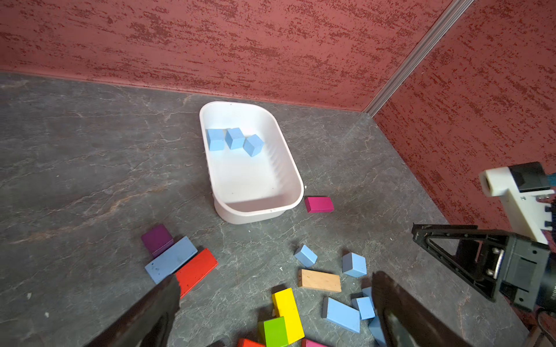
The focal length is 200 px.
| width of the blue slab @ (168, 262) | 0.030 m. |
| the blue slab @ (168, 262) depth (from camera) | 0.267 m. |
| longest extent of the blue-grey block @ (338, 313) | 0.065 m. |
